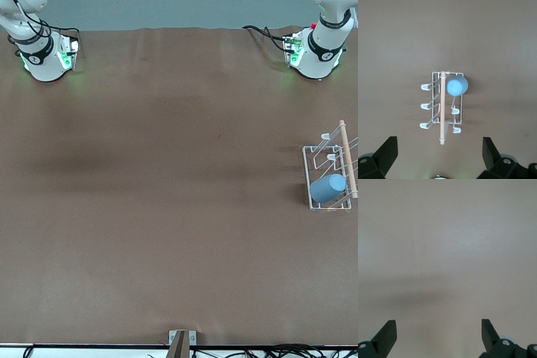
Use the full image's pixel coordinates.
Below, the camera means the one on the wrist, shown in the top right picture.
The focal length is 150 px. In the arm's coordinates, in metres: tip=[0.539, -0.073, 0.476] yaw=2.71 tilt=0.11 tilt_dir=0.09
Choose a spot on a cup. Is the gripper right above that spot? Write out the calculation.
Cup: at (457, 85)
Where the gripper would land: (456, 89)
Error right in the image ≈ 0.008 m
Error up in the image ≈ 0.036 m
Image right, in the arm's axes = (cos(yaw), sin(yaw)) = (cos(2.71), sin(2.71)) = (-0.908, 0.418)
Image up, in the arm's axes = (-sin(yaw), cos(yaw)) = (-0.418, -0.908)
Move = error right · image right + error up · image up = 0.008 · (-0.908, 0.418) + 0.036 · (-0.418, -0.908) = (-0.022, -0.029) m
New position = tip + move = (0.539, -0.073) + (-0.022, -0.029) = (0.517, -0.102) m
Length of the move = √((-0.022)² + (-0.029)²) = 0.036 m
Lined up (within 0.02 m)? 0.036 ≥ 0.02, so no
